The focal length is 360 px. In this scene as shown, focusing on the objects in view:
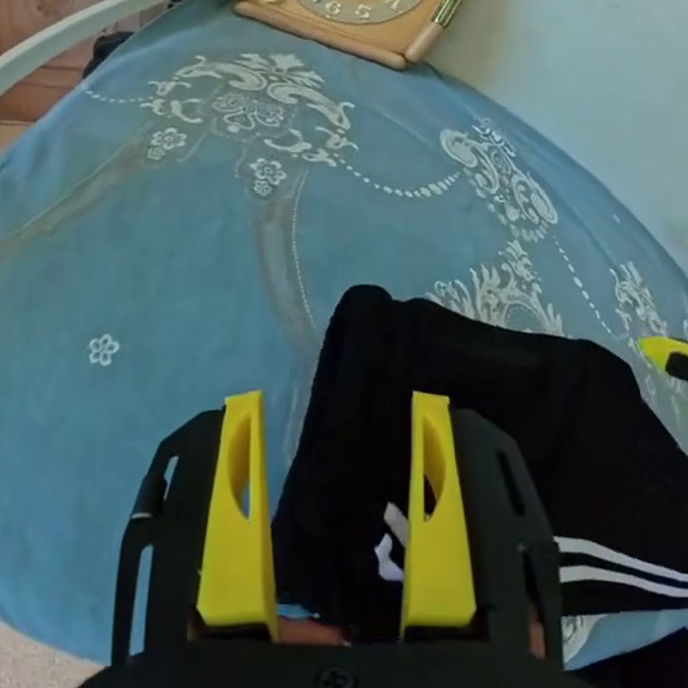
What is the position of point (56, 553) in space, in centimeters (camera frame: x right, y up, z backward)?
(-22.1, -14.7, -18.8)

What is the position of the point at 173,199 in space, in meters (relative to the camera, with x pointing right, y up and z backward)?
(-0.186, 0.167, -0.367)

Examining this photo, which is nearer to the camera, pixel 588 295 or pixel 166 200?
pixel 166 200

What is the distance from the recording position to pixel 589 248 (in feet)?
2.369

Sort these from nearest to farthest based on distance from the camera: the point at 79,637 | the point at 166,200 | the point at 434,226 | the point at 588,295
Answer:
1. the point at 79,637
2. the point at 166,200
3. the point at 434,226
4. the point at 588,295

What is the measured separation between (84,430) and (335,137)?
0.512 m

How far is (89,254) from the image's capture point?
0.997 feet

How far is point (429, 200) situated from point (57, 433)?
0.550 metres

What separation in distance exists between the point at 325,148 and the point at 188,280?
0.990 ft

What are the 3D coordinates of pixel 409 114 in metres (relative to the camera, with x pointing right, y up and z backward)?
(0.126, 0.457, -0.643)

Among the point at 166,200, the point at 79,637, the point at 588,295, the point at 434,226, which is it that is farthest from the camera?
the point at 588,295

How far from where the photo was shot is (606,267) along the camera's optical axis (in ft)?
2.381

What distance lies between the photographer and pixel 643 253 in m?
0.911

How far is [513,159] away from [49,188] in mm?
866

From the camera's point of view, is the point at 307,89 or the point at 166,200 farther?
the point at 307,89

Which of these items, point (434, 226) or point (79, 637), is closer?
point (79, 637)

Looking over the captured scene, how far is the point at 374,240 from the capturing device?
0.447 meters

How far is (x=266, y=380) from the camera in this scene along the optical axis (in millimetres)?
316

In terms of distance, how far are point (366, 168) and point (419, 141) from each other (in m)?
0.178

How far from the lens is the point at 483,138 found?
2.384ft

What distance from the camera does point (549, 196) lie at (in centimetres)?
73.8

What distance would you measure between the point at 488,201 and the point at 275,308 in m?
0.471

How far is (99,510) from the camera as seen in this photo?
21.7cm
